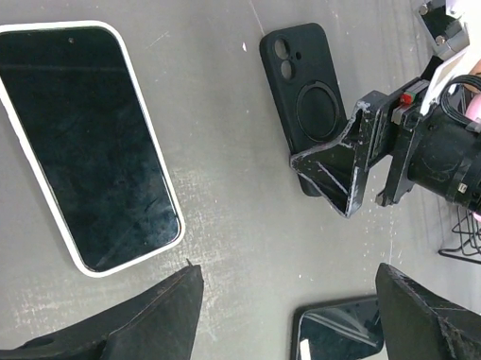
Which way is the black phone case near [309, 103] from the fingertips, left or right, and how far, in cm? Right: 2 cm
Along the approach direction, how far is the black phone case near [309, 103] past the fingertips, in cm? 22 cm
